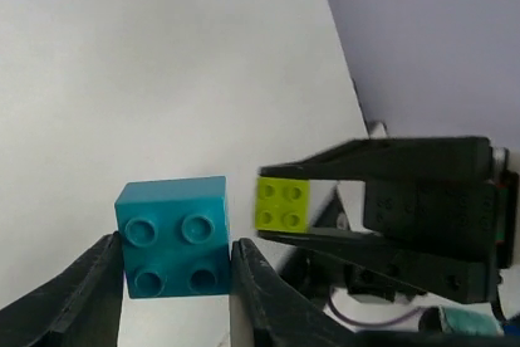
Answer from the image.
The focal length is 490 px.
Consider two statements: the teal lego at <173, 221> is to the right of the lime green lego at <283, 198>, and the teal lego at <173, 221> is to the left of the lime green lego at <283, 198>. Which statement holds, the first claim or the second claim?
the second claim
For someone facing the camera, would it be right to tell them the teal lego at <173, 221> is on their left compared to the lime green lego at <283, 198>?
no
